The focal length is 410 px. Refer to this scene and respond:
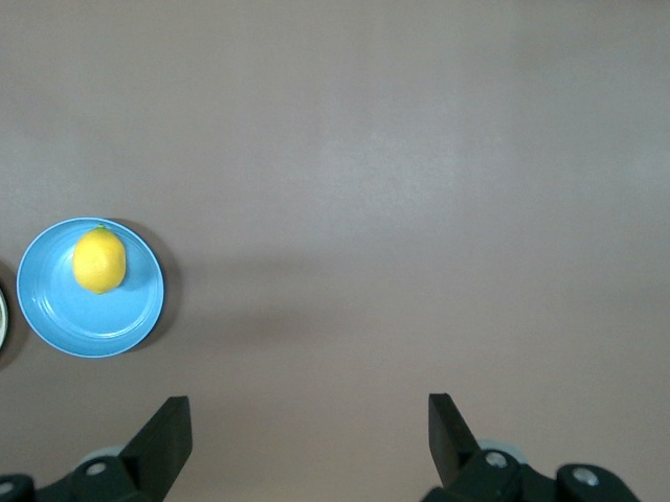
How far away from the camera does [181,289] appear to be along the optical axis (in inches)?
23.28

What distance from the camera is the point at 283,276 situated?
595 mm

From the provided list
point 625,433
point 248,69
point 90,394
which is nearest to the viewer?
point 248,69

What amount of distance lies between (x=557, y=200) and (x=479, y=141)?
14.7cm

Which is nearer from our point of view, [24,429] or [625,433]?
[24,429]

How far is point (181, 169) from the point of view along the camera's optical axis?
574 millimetres

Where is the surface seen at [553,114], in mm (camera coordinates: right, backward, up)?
(315, -587, 202)

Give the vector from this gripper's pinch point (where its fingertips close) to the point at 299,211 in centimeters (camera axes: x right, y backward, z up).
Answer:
(-4.3, -42.3, 11.9)

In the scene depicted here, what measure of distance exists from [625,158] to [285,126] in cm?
50.5

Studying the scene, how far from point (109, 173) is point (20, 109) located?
0.15m

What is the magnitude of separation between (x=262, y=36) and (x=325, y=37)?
8.7 cm

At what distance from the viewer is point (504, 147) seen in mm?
589

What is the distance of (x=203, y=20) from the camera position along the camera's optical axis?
0.56 meters

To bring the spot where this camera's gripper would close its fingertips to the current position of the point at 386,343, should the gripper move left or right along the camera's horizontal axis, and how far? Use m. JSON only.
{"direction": "right", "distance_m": 0.085}

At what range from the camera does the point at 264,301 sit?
59.8 cm

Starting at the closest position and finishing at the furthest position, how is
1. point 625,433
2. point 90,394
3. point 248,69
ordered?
point 248,69, point 90,394, point 625,433

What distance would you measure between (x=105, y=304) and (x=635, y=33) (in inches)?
33.84

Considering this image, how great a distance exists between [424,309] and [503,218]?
0.585 feet

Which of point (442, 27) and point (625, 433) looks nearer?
point (442, 27)

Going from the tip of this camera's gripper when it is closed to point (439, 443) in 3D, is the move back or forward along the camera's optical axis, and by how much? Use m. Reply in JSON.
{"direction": "back", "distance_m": 0.030}

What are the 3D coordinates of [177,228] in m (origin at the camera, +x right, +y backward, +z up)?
(-0.231, -0.583, 0.035)

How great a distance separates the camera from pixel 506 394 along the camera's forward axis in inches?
24.67

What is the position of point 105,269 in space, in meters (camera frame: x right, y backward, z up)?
(-0.304, -0.526, -0.022)

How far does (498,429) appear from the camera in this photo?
632mm

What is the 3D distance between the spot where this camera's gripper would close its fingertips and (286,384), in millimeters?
473

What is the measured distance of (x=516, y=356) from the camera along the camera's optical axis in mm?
621

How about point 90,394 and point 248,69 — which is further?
point 90,394
